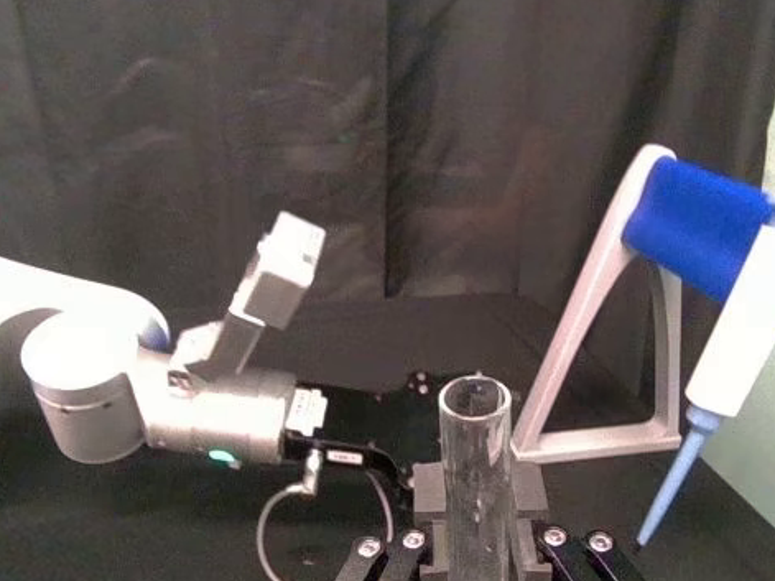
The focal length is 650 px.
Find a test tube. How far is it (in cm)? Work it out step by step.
Pixel: (474, 402)
Edge pixels: (446, 494), (510, 494)
Size in pixels = 510 − 446 = 64 px
True size ≈ 1.4 cm
Distance from the camera = focal length × true size ÷ size in pixels = 650 × 1.4 ÷ 64 = 14.2 cm
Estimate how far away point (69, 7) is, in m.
0.643
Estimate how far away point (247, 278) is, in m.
0.312
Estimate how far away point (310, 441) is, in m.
0.385
